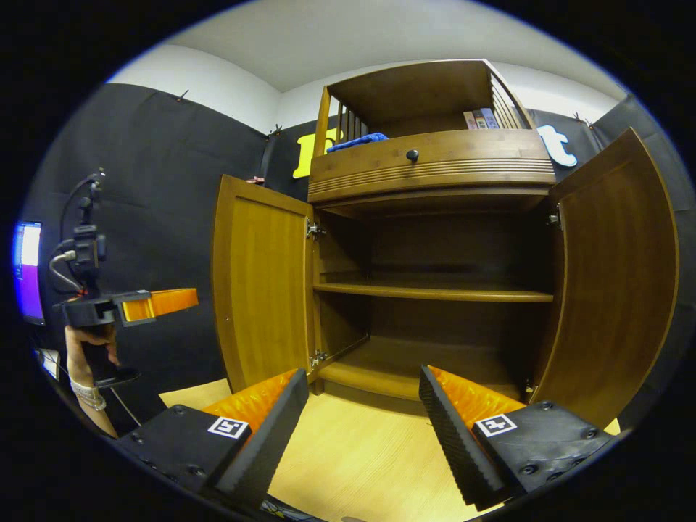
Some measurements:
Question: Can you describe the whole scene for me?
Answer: A brown wooden piece of furniture stands in a room lined with black material, and a few items, including something blue, rest on its upper level. Black gripper jaws with orange inserts reach in from the bottom. On the left, a hand holds another device with an orange tip, near a glowing screen.

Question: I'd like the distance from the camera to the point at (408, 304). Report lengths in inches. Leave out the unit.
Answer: 32.4

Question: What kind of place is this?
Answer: It looks like an indoor space with dark curtains or panels along the walls below a white ceiling.

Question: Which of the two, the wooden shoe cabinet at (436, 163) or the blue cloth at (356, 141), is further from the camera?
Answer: blue cloth

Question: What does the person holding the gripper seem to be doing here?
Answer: Opening or closing a cabinet

